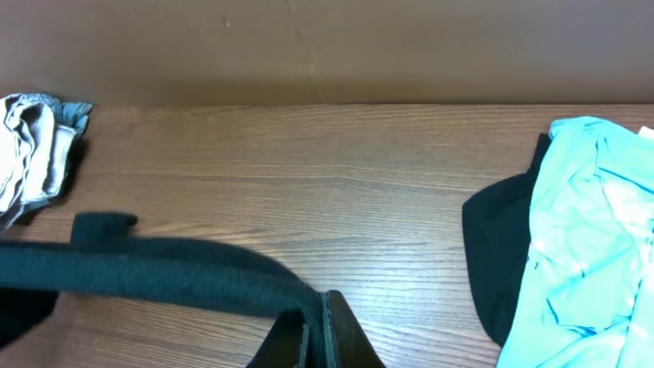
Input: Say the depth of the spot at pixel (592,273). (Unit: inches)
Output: It's about 18.7 in away.
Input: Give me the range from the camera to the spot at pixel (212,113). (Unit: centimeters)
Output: It's roughly 73.0 cm from the lens.
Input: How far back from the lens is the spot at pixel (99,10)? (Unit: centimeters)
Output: It's about 49.8 cm away.
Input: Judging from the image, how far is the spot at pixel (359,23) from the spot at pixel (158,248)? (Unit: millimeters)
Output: 487 mm
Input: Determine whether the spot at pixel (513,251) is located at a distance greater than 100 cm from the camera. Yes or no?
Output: No.
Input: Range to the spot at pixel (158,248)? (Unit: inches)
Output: About 24.1 in.
